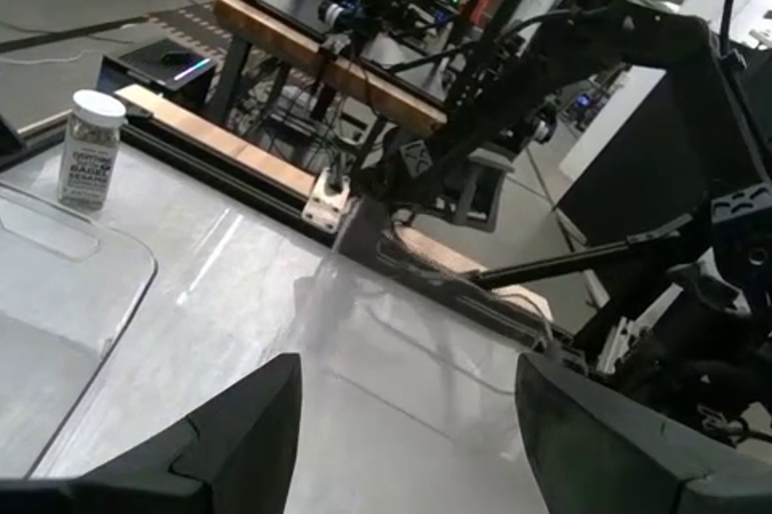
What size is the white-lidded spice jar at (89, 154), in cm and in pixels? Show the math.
Physical size: about 11.5 cm
Opposite edges: (80, 206), (101, 93)
Size in the image = sqrt((101 - 80)^2 + (206 - 93)^2) = 115 px
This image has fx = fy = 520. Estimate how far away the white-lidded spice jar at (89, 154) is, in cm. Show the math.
Depth = focal length * physical size / size in the image = 520 * 11.5 / 115 = 52.0 cm
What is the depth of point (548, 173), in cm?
508.6
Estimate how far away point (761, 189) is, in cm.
40.6
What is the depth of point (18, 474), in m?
0.320
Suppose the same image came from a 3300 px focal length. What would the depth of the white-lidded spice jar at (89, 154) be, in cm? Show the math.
Depth = focal length * physical size / size in the image = 3300 * 11.5 / 115 = 330.0 cm
